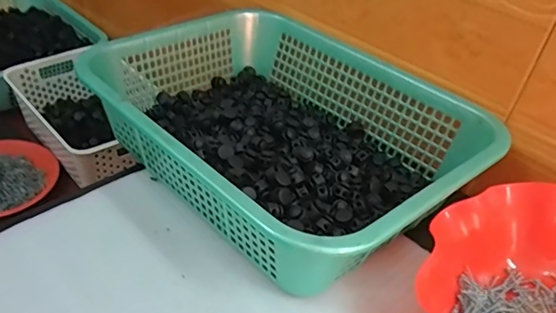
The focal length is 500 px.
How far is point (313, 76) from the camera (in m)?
0.484
